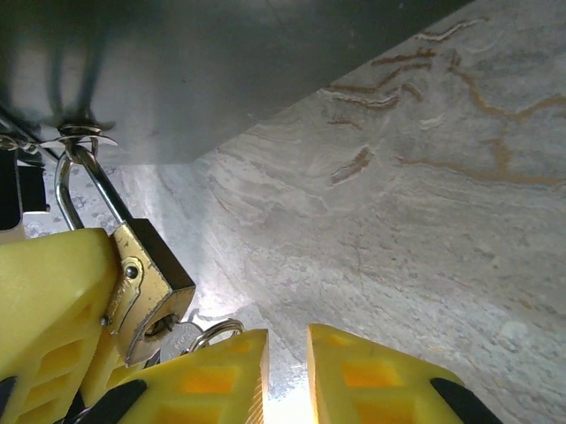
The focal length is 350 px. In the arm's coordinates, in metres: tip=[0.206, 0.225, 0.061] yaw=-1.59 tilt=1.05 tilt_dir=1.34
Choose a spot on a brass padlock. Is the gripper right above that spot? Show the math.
Brass padlock: at (146, 283)
Going straight down, the gripper lands at: (406, 297)
Gap right in the picture ≈ -0.013 m
Gap up in the picture ≈ 0.021 m
Picture right, in the arm's axes = (cos(yaw), sin(yaw)) = (cos(-1.59), sin(-1.59)) = (-0.019, -1.000)
Picture up, in the arm's axes = (-sin(yaw), cos(yaw)) = (1.000, -0.019)
Move = gap right × picture right + gap up × picture up = -0.013 × (-0.019, -1.000) + 0.021 × (1.000, -0.019) = (0.021, 0.013) m
New position = tip + move = (0.206, 0.225) + (0.021, 0.013) = (0.227, 0.238) m
Distance to move = √(0.021² + 0.013²) = 0.025 m
Lined up (within 0.02 m)? 0.025 ≥ 0.02, so no
